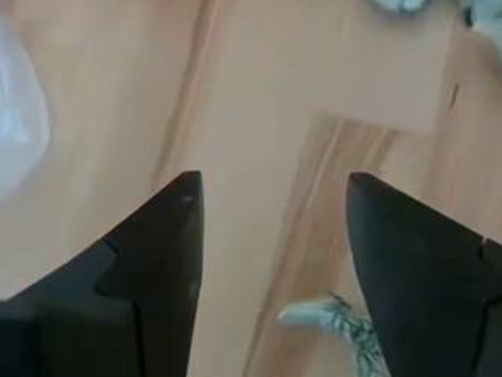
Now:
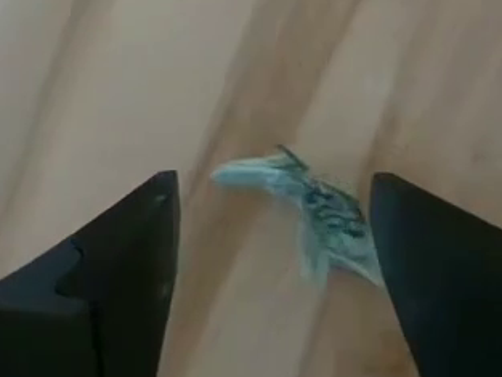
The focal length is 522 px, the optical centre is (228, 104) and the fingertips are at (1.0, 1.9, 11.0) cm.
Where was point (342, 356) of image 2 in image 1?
out of view
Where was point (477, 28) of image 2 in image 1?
[470, 184]
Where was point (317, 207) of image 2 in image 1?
[363, 340]
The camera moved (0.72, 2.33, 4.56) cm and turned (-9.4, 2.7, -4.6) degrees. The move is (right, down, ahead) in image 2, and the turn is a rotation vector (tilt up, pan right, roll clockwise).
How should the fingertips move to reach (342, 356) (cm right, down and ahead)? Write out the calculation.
Same point in image 1: out of view, so can't triangulate
Depth by eye ≈ 12.8 cm
Right of the camera = (x - centre x) · depth / focal length = (342 - 228) · 12.8 / 522 = 2.8 cm
Down from the camera = (y - centre y) · depth / focal length = (356 - 104) · 12.8 / 522 = 6.2 cm
Offset = (right, down, depth) - fingertips = (2.8, 6.2, 12.8) - (1.0, 1.9, 11.0) = (1.8, 4.3, 1.8) cm
Is that point where the fingertips would close? no
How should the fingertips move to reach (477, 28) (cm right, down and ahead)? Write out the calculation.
Same point in image 1: (470, 184)
Lens distortion: small
With the camera's turn undone = (470, 184) rotated by (9.4, -2.7, 4.6) degrees = (434, 115)
Parallax in y = 115 - 28 = 87 px
Pixels from centre = 115 - 104 = 11 px
Depth = (focal length · move down - pixels from centre · move ahead) / parallax = (522 · 2.33 - 11 · 4.56) / 87 = (1216.26 - 50.16) / 87 = 1166.1 / 87 = 13.4 cm
Right of the camera = (x - centre x) · depth / focal length = (477 - 228) · 13.4 / 522 = 6.4 cm
Down from the camera = (y - centre y) · depth / focal length = (28 - 104) · 13.4 / 522 = -2.0 cm
Offset = (right, down, depth) - fingertips = (6.4, -2.0, 13.4) - (1.0, 1.9, 11.0) = (5.4, -3.9, 2.4) cm
Is that point where the fingertips would close? no
